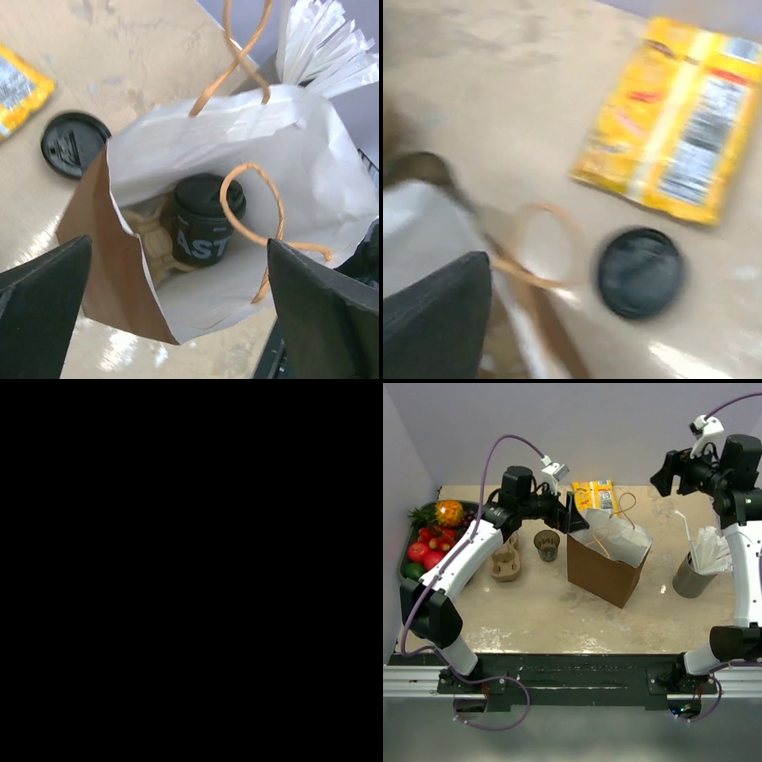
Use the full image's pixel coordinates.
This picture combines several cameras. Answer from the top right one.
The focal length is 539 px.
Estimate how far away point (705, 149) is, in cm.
57.9
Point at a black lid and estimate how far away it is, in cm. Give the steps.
Pixel: (640, 272)
Endpoints: (605, 307), (673, 239)
Span in the image = sqrt((673 - 605)**2 + (307 - 239)**2) = 96 px
Real span ~ 9.7 cm
Depth = focal length * real span / span in the image = 539 * 9.7 / 96 = 54.5 cm
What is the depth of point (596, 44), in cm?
68.6
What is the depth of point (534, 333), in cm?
29.9
